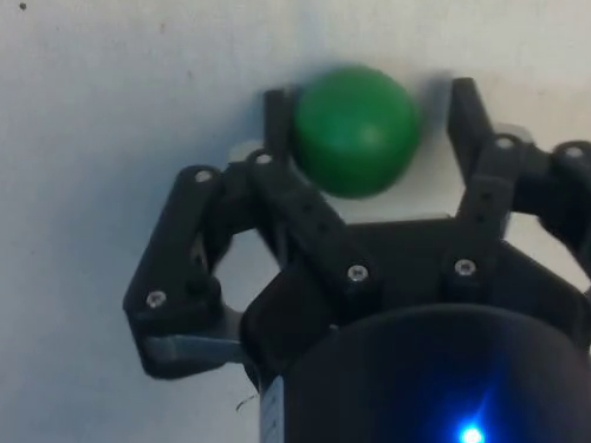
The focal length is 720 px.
* **the ball aperture needed:** 4.3cm
